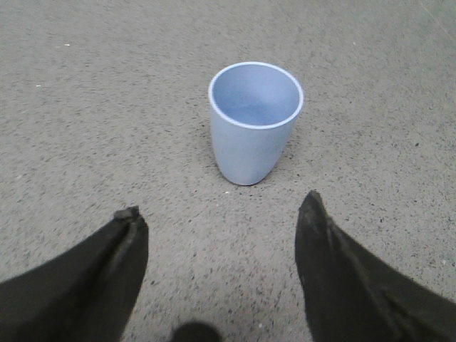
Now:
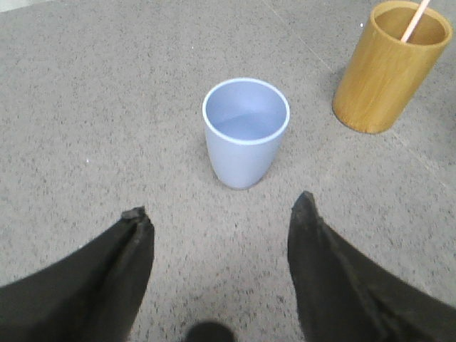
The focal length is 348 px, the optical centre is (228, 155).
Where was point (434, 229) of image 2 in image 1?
out of view
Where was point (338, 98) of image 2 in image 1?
out of view
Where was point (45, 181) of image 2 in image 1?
[203, 126]
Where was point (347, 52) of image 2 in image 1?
out of view
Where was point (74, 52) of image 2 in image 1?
[242, 24]
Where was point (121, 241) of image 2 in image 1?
on the gripper
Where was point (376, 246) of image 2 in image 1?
out of view
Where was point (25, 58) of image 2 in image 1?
[199, 20]
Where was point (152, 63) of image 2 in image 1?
[312, 49]
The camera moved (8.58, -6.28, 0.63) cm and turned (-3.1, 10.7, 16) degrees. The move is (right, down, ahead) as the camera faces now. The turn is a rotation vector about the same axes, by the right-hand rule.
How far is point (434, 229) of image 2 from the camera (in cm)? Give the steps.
Same point in image 1: out of view, so can't triangulate
Estimated depth ≈ 36.7 cm
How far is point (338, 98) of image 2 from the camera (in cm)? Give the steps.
Same point in image 1: out of view, so can't triangulate
Estimated depth ≈ 43.8 cm
